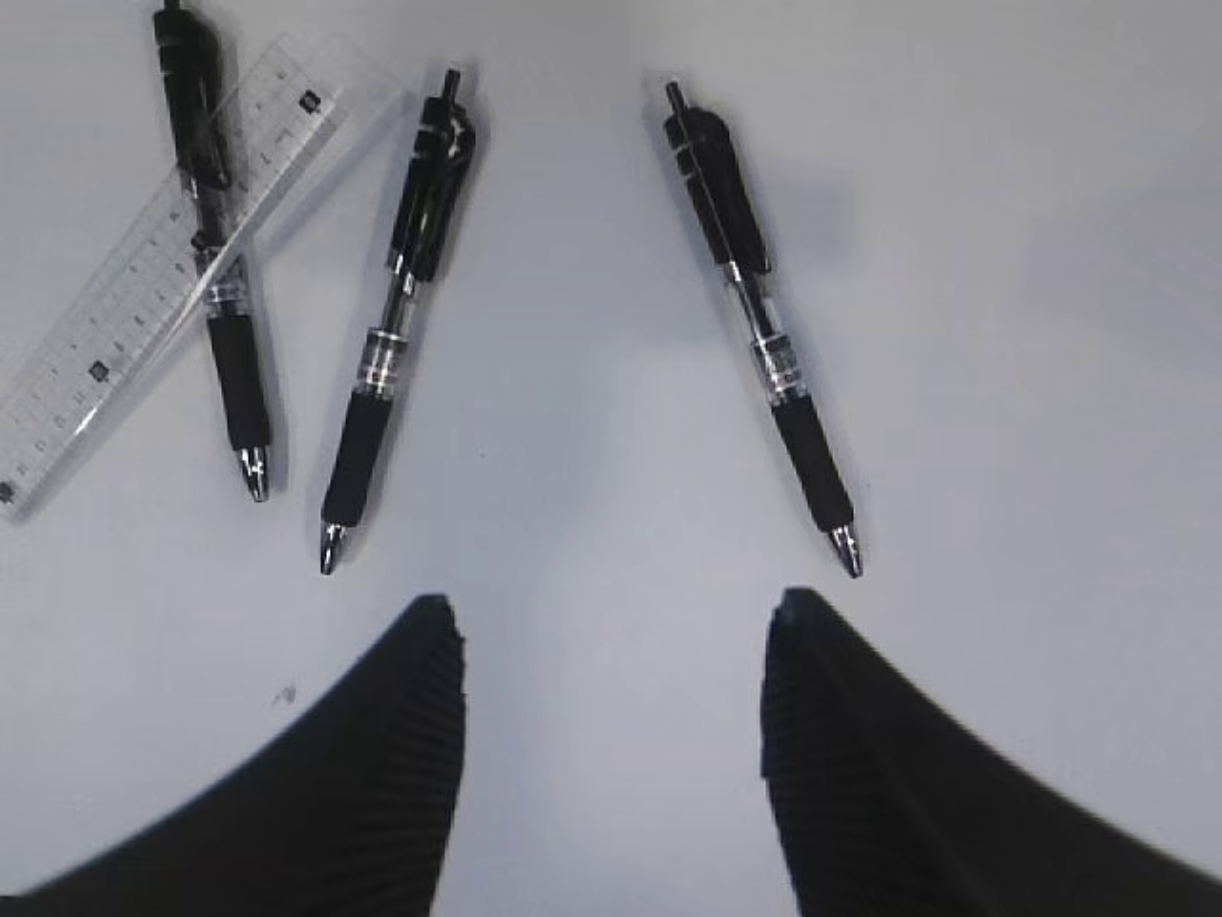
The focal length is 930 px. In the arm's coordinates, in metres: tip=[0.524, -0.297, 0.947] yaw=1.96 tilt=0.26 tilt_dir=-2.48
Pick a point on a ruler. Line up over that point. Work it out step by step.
Ruler: at (281, 113)
Spot straight below the gripper: (631, 415)
Offset right in the image ≈ -0.095 m
Offset up in the image ≈ 0.083 m
Image right, in the arm's axes = (cos(yaw), sin(yaw)) = (cos(1.96), sin(1.96)) = (-0.379, 0.925)
Image up, in the arm's axes = (-sin(yaw), cos(yaw)) = (-0.925, -0.379)
Move = offset right × image right + offset up × image up = -0.095 × (-0.379, 0.925) + 0.083 × (-0.925, -0.379) = (-0.041, -0.119) m
Target = tip + move = (0.524, -0.297) + (-0.041, -0.119) = (0.483, -0.416) m
Distance to move = √((-0.041)² + (-0.119)²) = 0.126 m
Lined up already (within 0.02 m)? 0.126 ≥ 0.02, so no
